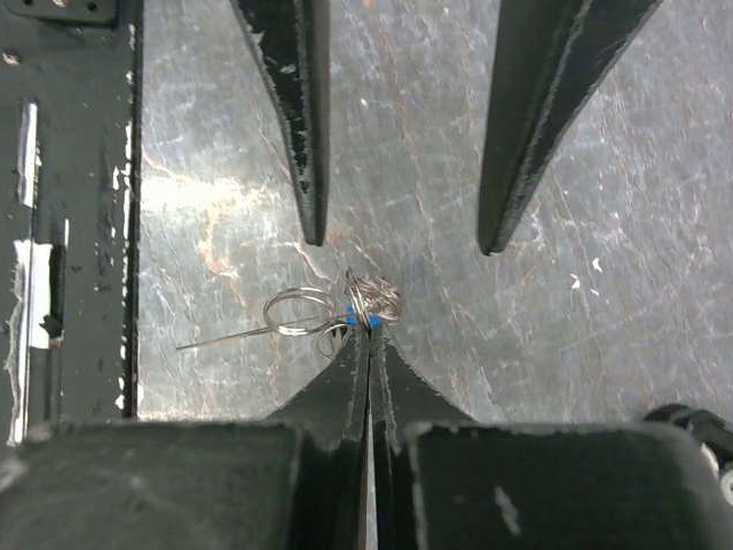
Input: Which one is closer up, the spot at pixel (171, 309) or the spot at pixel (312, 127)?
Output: The spot at pixel (312, 127)
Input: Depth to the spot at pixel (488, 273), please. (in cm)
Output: 38.4 centimeters
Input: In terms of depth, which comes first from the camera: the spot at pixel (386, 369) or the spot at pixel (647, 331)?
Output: The spot at pixel (386, 369)
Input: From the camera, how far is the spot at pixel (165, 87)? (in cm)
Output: 35.8 centimeters
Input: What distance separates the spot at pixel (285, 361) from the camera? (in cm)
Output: 35.4 centimeters
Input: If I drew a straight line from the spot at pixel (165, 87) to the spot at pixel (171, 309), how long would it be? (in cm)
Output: 16.0 centimeters
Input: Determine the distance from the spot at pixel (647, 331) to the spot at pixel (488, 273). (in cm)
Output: 14.6 centimeters
